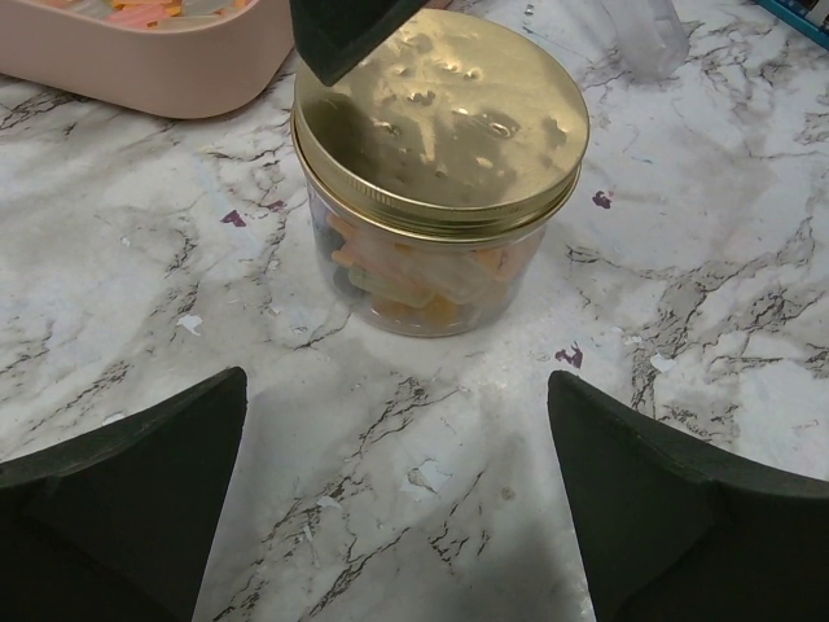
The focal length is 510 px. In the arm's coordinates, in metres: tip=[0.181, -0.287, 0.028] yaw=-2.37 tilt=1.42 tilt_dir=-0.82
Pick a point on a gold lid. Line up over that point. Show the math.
Gold lid: pixel (450, 136)
Where the gripper would land: (391, 406)
Error right in the image ≈ 0.011 m
Error up in the image ≈ 0.048 m
Image right, in the arm's axes = (cos(yaw), sin(yaw)) = (cos(-2.37), sin(-2.37)) = (-0.717, -0.697)
Image up, in the arm's axes = (-sin(yaw), cos(yaw)) = (0.697, -0.717)
Move = error right × image right + error up × image up = 0.011 × (-0.717, -0.697) + 0.048 × (0.697, -0.717) = (0.026, -0.042) m
Goal = tip + move = (0.181, -0.287) + (0.026, -0.042) = (0.207, -0.329) m
Length of the move = √(0.026² + (-0.042)²) = 0.049 m
Lined up before the move (within 0.02 m)? 0.049 ≥ 0.02, so no
